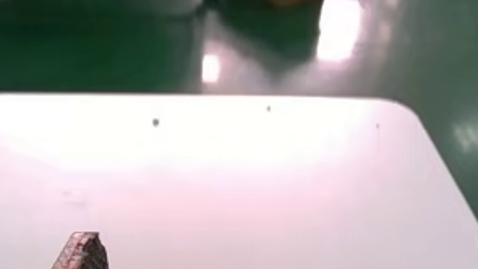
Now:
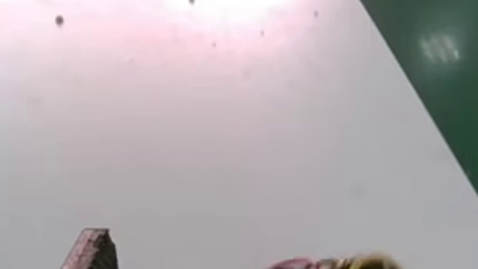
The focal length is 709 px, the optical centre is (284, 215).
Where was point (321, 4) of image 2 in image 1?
[382, 117]
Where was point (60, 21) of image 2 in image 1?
[157, 122]
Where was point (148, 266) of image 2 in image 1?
out of view
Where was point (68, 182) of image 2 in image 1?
[166, 266]
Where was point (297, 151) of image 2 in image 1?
[361, 249]
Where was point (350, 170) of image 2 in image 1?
out of view
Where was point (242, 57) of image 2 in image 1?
[312, 162]
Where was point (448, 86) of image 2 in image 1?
out of view
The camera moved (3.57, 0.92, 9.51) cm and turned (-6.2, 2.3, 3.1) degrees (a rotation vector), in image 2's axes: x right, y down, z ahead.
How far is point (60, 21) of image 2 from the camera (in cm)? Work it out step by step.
In image 1: (157, 122)
Lens distortion: small
Corrected for the turn = (157, 122) rotated by (6.2, -2.3, -3.1) degrees = (117, 49)
Disparity in x = 117 − 60 = 57 px
Pixels from centre = 117 − 284 = -167 px
Depth = (focal length × move right − pixels from centre × move ahead) / disparity = (709 × 3.57 − (-167) × 9.51) / 57 = (2531.13 − (-1588.17)) / 57 = 4119.3 / 57 = 72.3 cm
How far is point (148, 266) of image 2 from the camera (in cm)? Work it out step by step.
In image 1: out of view, so can't triangulate
Depth by eye ≈ 50.8 cm
